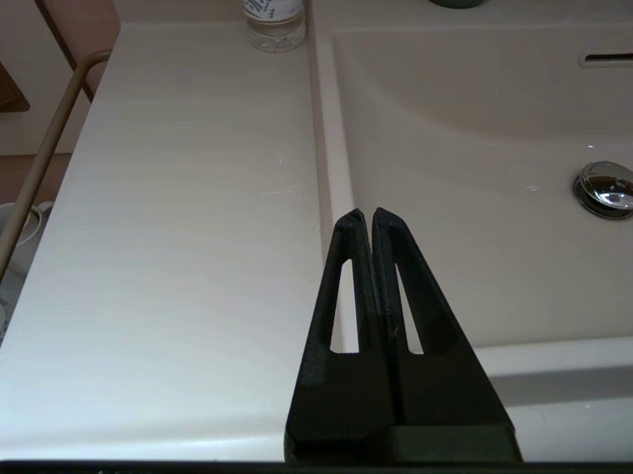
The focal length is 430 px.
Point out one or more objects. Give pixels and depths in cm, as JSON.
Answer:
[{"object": "basin", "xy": [501, 276], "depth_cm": 39.0}]

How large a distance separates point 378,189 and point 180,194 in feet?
0.578

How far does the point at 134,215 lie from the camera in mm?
340

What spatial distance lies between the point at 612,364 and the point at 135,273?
30.7 centimetres

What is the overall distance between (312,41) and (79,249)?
11.23 inches

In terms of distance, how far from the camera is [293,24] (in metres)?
0.465

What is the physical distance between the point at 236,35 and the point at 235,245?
0.984ft

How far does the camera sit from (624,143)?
1.648 ft

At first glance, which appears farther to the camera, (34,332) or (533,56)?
(533,56)

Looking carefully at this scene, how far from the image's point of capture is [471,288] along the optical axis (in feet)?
1.242

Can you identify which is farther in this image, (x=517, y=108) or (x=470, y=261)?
(x=517, y=108)

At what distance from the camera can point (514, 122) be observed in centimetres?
48.4

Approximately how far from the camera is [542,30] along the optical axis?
0.423 m

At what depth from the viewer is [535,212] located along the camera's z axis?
0.442m

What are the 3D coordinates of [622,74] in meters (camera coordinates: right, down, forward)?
(0.339, -0.180, 0.455)

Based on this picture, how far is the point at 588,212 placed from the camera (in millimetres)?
447

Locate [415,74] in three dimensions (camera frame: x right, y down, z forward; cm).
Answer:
(10.4, -17.1, 44.3)

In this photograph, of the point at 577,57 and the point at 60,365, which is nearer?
the point at 60,365
